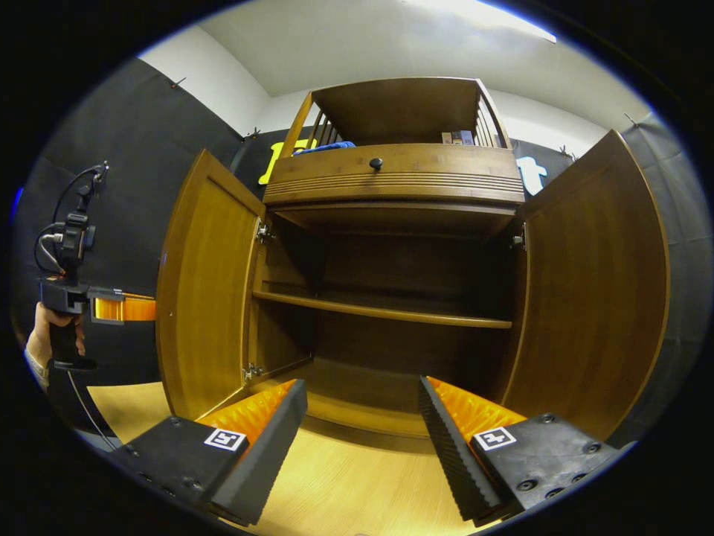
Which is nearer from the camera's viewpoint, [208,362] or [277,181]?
[208,362]

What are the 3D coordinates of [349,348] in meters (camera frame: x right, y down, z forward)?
(-0.027, 0.301, 0.751)

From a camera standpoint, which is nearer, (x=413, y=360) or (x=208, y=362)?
(x=208, y=362)

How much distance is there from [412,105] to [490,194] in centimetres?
61.0

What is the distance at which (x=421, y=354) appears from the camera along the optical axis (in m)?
0.687

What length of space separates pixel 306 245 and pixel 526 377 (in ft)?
2.149

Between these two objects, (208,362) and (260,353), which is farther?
(260,353)

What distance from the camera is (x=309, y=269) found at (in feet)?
2.369

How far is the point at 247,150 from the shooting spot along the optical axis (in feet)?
3.860

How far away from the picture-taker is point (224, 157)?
1.059 meters

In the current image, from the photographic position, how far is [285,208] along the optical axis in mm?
510

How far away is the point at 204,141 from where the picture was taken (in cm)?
85.8

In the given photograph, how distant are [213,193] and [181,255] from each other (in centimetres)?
14.2

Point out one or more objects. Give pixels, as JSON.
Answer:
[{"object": "shelf", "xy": [381, 311]}]

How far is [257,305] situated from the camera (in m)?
0.510

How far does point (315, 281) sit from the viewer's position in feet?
2.494

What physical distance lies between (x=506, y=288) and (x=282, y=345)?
0.576 metres

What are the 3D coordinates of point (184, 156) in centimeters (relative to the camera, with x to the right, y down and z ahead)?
(-79.0, -58.3, 76.4)
